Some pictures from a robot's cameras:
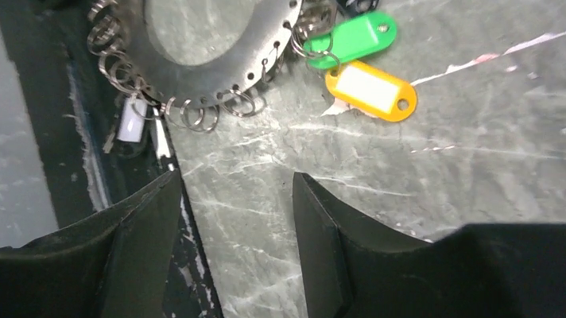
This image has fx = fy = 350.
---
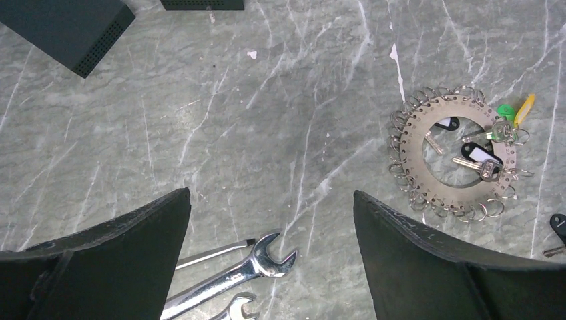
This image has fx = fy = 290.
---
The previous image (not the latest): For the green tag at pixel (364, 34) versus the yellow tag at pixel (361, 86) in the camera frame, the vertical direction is up.
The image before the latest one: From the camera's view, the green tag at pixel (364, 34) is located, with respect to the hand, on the right.
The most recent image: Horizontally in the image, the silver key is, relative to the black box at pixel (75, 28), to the right.
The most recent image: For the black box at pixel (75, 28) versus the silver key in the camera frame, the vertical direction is up.
